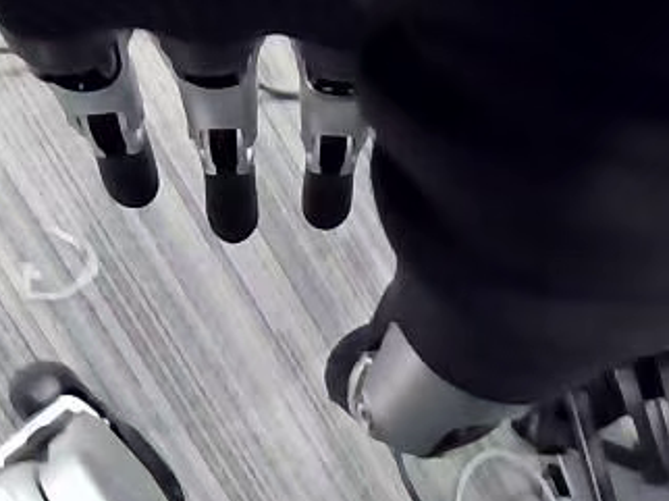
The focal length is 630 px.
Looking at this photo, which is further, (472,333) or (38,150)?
(38,150)

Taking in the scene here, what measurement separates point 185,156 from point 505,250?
0.587 metres

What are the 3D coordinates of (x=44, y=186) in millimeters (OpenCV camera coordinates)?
(-264, -58, 561)

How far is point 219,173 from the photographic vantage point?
17.3 centimetres

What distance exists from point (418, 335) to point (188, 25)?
0.060 metres

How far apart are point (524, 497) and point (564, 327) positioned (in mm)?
667

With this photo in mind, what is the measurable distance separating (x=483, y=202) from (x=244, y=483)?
54.0 centimetres

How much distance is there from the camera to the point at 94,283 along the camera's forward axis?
555 millimetres

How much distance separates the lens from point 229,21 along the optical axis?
0.260 ft

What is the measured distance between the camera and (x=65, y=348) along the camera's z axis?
52.9cm

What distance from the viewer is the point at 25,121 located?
0.570m

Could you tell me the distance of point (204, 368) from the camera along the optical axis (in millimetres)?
571

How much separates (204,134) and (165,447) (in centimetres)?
45.1

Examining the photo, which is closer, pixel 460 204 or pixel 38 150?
pixel 460 204

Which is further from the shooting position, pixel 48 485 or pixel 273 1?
pixel 48 485

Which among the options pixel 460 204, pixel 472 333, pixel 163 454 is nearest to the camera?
pixel 460 204

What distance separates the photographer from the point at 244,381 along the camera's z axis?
583 mm

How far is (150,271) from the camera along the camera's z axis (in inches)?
22.79

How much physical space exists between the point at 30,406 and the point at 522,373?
1.635ft

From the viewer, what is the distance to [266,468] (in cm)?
56.3

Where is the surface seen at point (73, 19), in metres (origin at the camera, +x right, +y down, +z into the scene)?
(-0.036, -0.031, 0.087)

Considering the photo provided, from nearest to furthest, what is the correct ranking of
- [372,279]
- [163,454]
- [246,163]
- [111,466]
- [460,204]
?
[460,204]
[246,163]
[111,466]
[163,454]
[372,279]

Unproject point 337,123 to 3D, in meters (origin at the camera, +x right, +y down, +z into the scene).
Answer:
(0.001, -0.029, 0.148)
